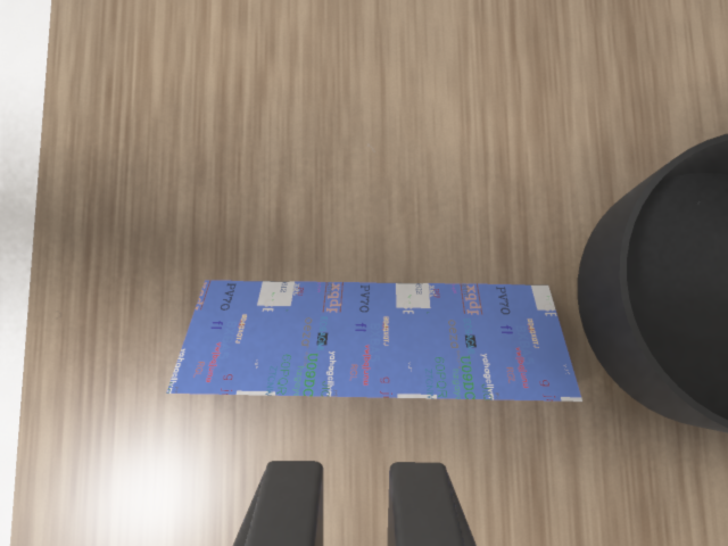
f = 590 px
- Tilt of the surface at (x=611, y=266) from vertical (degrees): 0
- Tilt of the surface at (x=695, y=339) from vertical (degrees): 90
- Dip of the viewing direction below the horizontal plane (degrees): 81
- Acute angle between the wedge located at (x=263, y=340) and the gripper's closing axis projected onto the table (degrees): 0
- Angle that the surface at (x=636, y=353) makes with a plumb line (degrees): 1
